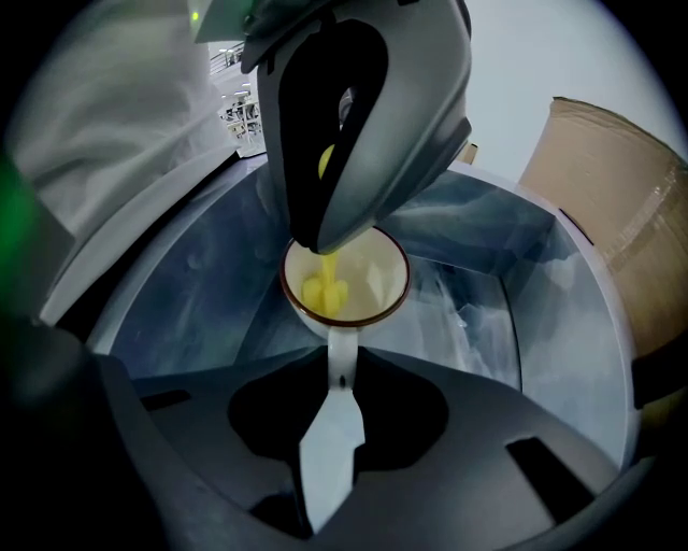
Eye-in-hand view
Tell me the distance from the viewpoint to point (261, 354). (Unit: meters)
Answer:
Roughly 0.145 meters.
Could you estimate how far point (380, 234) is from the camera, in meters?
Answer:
Roughly 0.120 meters.
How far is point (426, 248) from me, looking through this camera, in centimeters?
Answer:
Roughly 20.7 centimeters.
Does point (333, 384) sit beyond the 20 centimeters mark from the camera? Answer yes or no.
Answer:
No.
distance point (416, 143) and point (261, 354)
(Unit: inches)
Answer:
Roughly 7.6 inches.
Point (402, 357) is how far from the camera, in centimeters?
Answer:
Roughly 8.1 centimeters.
